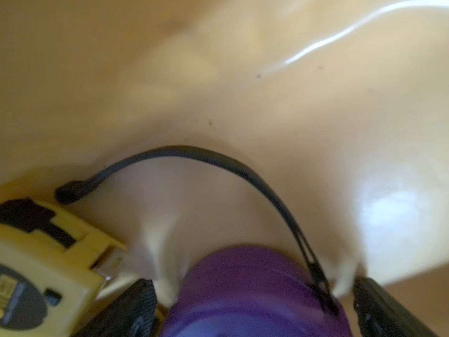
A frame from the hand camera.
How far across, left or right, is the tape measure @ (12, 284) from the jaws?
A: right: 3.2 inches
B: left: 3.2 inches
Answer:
B: left: 3.2 inches
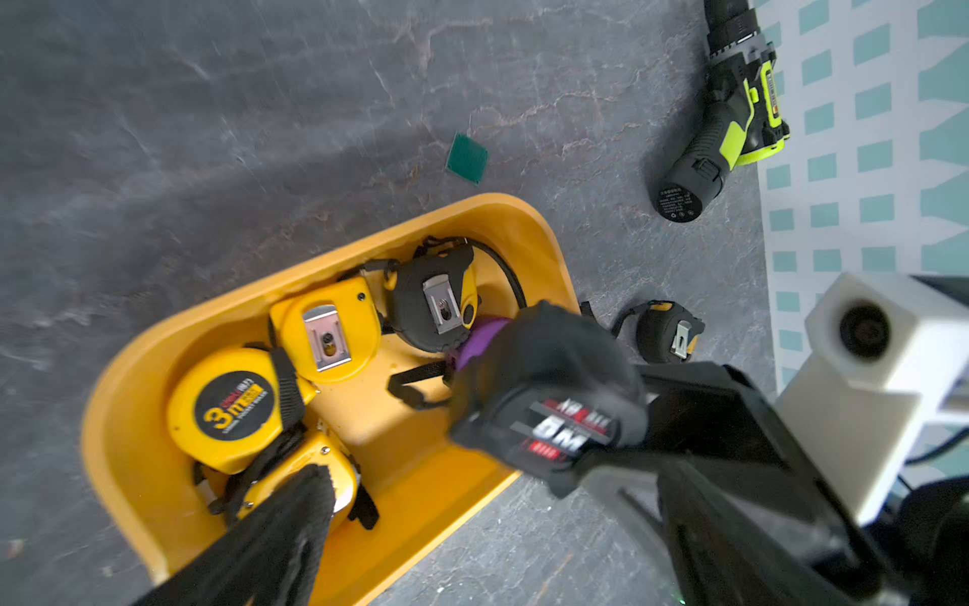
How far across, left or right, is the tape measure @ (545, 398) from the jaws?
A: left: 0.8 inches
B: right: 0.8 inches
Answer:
B: right: 0.8 inches
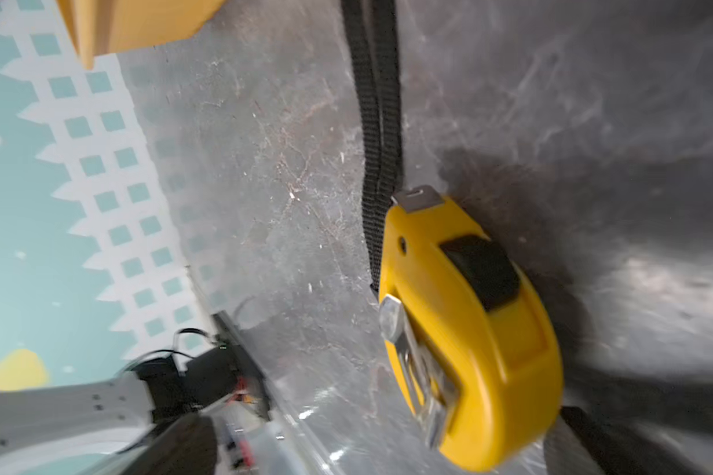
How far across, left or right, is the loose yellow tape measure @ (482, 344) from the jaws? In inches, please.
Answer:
Right: 0.7 inches.
